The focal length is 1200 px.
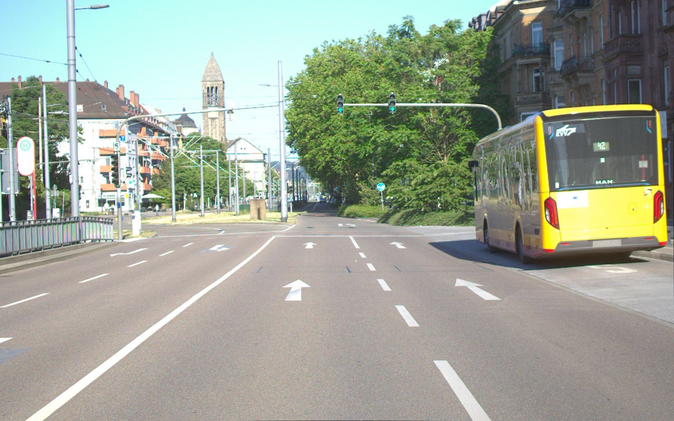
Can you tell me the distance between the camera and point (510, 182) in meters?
34.1

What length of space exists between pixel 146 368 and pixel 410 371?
7.69 feet

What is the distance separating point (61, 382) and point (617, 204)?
1596 centimetres

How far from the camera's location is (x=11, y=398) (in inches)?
368

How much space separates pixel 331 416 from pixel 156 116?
44.8 meters

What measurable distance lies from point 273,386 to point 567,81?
226 feet

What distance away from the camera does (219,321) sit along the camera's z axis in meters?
14.9

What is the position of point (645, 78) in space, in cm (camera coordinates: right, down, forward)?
(1474, -603, 5714)

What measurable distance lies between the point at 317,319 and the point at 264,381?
5.06 m

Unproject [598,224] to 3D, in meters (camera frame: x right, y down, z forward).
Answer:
(5.25, 0.36, 23.92)

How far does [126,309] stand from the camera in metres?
17.1

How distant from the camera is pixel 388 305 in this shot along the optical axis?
674 inches

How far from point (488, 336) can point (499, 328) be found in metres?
0.92

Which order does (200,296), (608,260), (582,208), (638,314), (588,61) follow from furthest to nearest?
(588,61)
(608,260)
(582,208)
(200,296)
(638,314)

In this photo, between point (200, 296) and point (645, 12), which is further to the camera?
point (645, 12)

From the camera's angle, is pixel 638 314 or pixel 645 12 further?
pixel 645 12

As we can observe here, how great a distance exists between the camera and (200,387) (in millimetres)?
9742

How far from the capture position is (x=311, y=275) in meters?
24.1

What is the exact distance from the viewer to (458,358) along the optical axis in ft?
37.3

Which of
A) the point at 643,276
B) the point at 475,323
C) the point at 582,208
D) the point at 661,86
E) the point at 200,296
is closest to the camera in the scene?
the point at 475,323

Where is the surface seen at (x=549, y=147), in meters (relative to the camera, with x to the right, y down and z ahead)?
(4.29, -1.16, 24.03)

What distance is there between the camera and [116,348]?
1238cm

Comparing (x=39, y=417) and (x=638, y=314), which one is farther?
(x=638, y=314)
